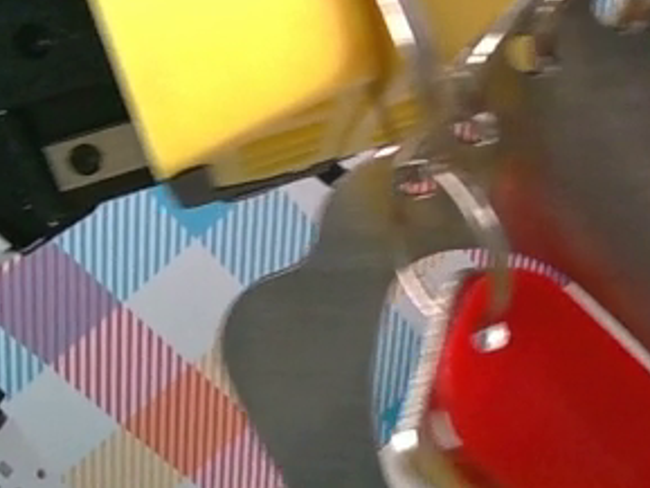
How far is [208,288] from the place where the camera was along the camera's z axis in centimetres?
82.9

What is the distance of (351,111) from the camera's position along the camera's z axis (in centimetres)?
9.5

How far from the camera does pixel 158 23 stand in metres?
0.097

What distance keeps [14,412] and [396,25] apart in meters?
0.826

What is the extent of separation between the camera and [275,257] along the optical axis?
828 mm

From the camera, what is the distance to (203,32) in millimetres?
93

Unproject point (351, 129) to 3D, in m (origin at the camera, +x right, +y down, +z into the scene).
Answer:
(0.003, -0.013, 0.103)

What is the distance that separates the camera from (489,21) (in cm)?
9.7

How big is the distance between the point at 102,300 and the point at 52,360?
71 millimetres

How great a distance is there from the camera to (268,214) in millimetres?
814

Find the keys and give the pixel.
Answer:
(581, 441)

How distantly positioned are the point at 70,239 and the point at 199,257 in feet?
0.355

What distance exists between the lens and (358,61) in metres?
0.083

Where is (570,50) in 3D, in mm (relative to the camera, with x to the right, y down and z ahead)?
(29, -23, 103)

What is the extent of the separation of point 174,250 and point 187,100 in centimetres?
72.4
